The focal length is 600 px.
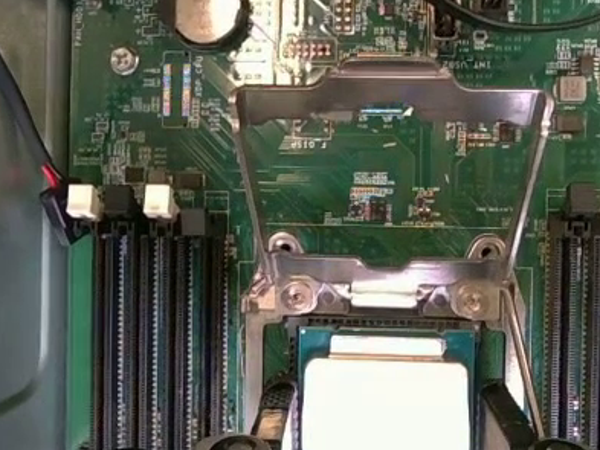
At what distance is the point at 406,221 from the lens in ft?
0.534

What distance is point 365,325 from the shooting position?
0.523 ft

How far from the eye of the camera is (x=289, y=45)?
166 mm

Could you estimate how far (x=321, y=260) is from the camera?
0.518 feet

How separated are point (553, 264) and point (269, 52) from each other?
9.6 cm

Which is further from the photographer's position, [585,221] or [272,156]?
[272,156]

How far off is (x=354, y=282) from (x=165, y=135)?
0.222ft

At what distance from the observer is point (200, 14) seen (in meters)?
0.165

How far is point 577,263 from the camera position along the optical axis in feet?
0.504

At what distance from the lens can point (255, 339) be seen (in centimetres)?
16.7

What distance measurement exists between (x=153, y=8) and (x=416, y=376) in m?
0.124

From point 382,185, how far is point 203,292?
5.7 cm

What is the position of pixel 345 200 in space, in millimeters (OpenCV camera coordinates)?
(13, -7, 165)

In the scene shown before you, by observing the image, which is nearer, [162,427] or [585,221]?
[585,221]

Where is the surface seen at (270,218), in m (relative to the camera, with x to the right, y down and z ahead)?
(-0.008, -0.002, 0.168)

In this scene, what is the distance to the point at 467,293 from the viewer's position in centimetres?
15.5

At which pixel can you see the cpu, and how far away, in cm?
(387, 444), 14.9 cm
